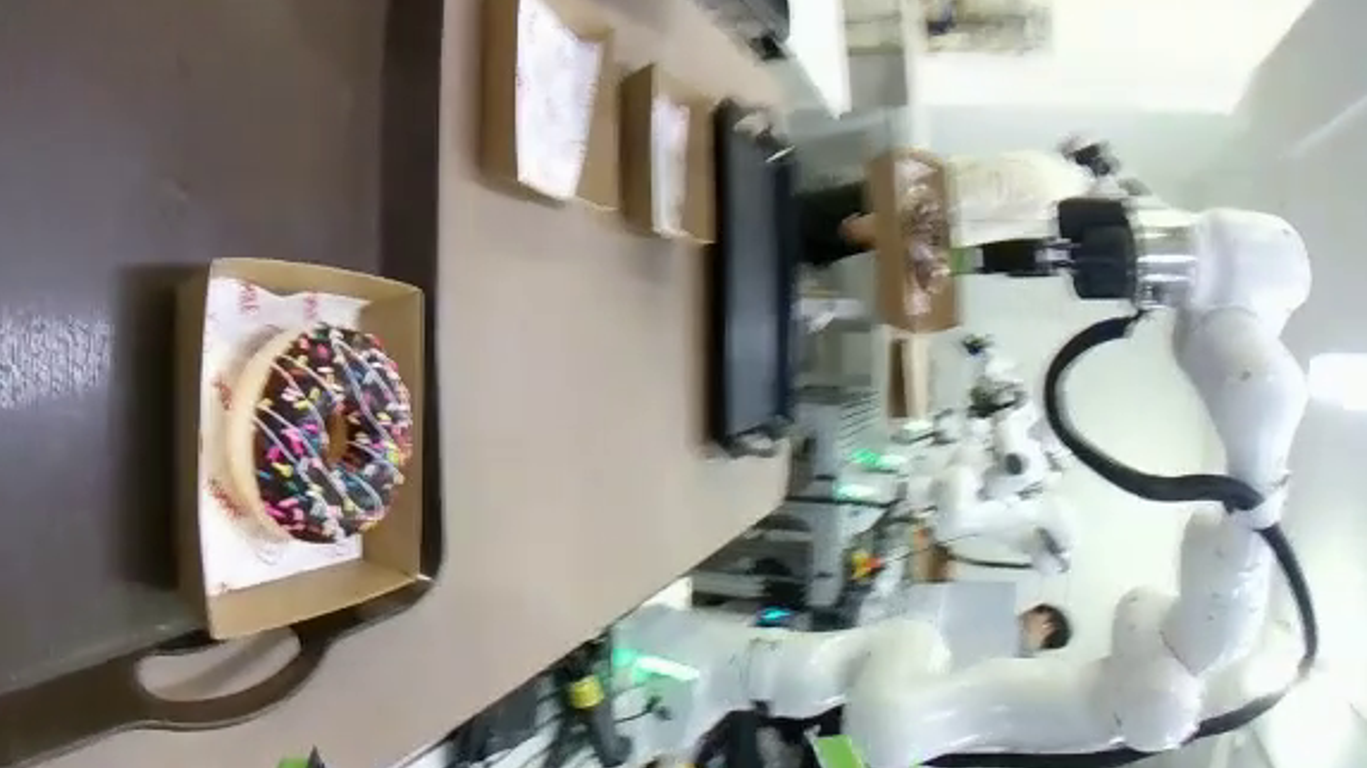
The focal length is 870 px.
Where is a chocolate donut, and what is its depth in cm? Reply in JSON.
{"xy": [320, 444], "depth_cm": 34.9}
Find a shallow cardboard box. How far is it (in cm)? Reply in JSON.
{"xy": [647, 84], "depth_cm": 65.8}
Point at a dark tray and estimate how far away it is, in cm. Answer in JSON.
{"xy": [139, 87], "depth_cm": 28.9}
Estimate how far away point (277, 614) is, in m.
0.35
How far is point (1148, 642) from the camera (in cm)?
70.9
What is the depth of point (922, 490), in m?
2.78
